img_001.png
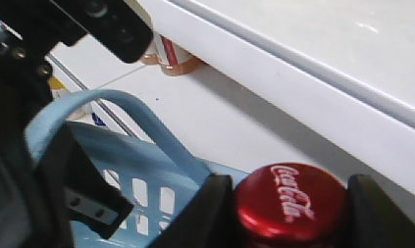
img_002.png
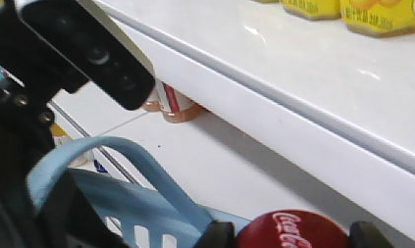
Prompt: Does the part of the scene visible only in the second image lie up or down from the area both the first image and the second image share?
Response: up

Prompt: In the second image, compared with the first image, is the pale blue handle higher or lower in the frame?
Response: lower

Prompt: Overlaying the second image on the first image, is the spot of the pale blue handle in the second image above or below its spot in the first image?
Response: below

